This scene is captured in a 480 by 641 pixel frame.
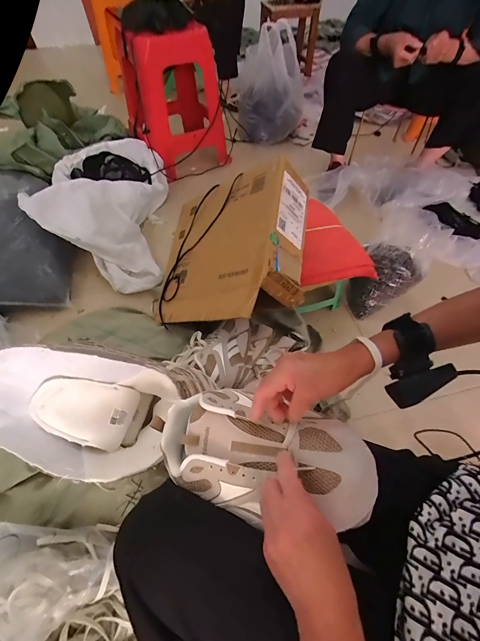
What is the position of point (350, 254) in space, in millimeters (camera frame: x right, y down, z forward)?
(307, -183, 790)

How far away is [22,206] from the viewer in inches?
35.68

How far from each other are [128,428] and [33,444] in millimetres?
139

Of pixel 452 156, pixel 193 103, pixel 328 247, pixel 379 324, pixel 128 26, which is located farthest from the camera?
pixel 193 103

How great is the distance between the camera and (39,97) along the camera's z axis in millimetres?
1405

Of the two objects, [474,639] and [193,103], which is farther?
[193,103]

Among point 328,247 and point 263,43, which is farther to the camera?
point 263,43

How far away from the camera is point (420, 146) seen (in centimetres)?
143.5

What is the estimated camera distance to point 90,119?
1371mm

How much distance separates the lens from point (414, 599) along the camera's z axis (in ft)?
0.884

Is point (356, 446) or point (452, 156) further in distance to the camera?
point (452, 156)

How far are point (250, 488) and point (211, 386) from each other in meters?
0.243

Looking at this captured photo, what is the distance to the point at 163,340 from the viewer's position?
0.707 m

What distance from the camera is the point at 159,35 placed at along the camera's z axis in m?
1.058

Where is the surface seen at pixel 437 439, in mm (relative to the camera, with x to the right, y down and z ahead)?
(513, 309, 738)

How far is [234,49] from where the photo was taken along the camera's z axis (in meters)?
1.822

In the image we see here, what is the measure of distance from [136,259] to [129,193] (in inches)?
11.67

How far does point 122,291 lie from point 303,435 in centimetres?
82.2

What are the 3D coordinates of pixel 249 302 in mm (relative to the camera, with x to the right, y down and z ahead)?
(20, -35, 560)

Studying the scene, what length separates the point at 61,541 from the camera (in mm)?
445

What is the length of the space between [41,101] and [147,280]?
1.267m

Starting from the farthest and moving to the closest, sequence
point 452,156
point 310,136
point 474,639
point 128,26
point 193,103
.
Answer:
point 310,136
point 193,103
point 452,156
point 128,26
point 474,639

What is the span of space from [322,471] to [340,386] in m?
0.091
